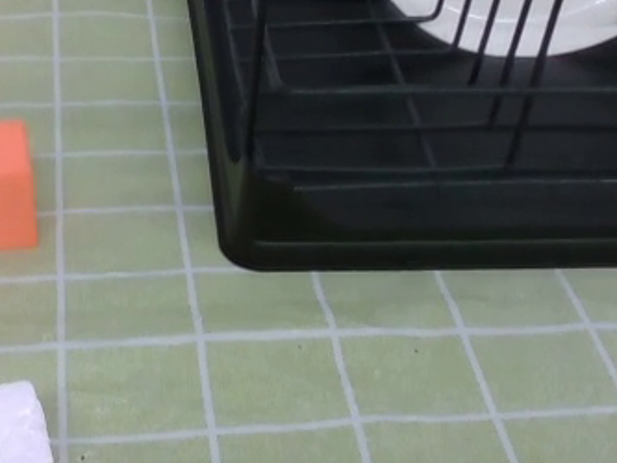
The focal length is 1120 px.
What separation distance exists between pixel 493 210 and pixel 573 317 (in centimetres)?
5.3

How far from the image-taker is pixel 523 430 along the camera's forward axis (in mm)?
401

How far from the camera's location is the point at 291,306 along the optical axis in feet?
1.446

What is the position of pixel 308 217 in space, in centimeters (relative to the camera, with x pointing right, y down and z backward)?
(0.0, -0.6, -44.4)

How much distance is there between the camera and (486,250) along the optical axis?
0.463 m

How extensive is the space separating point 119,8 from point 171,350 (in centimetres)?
27.5

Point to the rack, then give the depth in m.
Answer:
[428,210], 0.454 m

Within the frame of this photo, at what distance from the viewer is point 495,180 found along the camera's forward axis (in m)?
0.459

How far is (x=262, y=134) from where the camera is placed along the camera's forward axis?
1.577 feet

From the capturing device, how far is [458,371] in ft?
1.381

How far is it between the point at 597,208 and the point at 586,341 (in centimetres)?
6.0

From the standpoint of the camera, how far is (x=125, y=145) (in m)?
0.520

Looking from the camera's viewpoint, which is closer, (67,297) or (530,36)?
(67,297)

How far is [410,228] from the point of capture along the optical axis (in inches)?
17.78

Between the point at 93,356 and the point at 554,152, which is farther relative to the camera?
the point at 554,152

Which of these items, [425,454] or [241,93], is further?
[241,93]

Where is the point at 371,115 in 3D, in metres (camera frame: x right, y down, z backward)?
(0.028, -0.052, -0.507)

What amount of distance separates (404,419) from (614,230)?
0.134 metres
